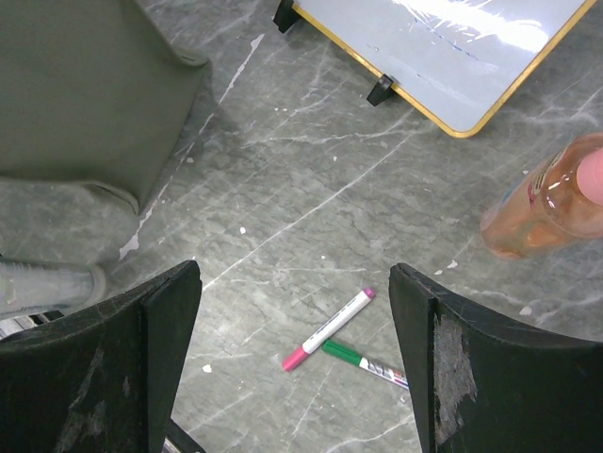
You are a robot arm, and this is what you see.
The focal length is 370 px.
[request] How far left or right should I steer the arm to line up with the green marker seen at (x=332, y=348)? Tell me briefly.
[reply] Looks like 2.7 cm to the right.
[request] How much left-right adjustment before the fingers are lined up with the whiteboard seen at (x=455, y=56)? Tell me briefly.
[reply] 13.6 cm to the right, more or less.
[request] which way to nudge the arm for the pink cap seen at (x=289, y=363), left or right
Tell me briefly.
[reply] Confirmed: left.
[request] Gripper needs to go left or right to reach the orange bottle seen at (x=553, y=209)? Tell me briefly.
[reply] It's right for the orange bottle seen at (x=553, y=209).
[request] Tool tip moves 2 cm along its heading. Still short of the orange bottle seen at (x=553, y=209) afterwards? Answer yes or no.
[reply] Yes.
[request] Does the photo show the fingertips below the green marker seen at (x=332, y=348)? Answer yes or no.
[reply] No.
